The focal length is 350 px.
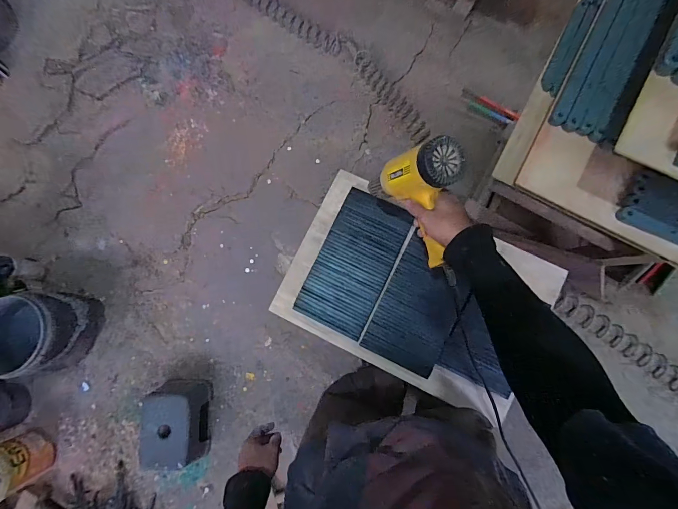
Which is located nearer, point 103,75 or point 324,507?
point 324,507

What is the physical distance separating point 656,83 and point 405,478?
0.51 metres

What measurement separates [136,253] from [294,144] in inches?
32.82

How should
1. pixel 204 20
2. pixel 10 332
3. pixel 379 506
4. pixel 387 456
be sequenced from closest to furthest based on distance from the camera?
1. pixel 379 506
2. pixel 387 456
3. pixel 10 332
4. pixel 204 20

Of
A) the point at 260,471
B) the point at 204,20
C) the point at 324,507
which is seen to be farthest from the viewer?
the point at 204,20

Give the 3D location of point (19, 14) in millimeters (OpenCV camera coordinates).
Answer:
(-1619, -1215, 1767)

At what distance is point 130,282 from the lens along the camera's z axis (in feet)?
4.95

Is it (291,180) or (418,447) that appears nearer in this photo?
(418,447)

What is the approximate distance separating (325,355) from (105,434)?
96.8 centimetres

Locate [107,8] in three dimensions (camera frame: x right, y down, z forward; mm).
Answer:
(-1152, -1222, 1733)

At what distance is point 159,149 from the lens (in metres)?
1.54

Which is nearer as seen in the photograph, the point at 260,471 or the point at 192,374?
the point at 260,471

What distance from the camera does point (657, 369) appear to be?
1.29 meters

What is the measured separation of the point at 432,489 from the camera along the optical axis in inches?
14.40

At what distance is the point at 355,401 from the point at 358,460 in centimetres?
41.4

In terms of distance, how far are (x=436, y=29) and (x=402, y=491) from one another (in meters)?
1.67

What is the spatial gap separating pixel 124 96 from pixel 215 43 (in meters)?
0.49

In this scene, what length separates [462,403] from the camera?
0.81 m

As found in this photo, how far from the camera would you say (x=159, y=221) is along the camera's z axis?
4.971ft

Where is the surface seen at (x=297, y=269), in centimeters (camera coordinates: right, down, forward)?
(-10.6, 3.9, 89.7)

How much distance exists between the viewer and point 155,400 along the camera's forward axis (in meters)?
1.27

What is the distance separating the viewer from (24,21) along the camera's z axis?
1.75 meters

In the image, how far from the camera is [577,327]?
1305 millimetres
